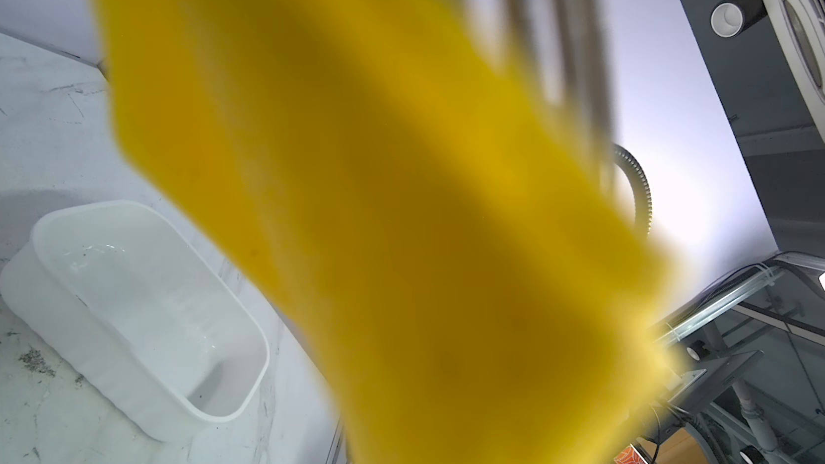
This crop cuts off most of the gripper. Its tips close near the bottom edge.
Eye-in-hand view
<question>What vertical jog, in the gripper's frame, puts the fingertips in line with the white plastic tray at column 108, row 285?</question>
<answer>11.6 cm down</answer>
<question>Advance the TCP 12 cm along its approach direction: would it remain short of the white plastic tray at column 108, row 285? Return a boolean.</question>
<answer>true</answer>
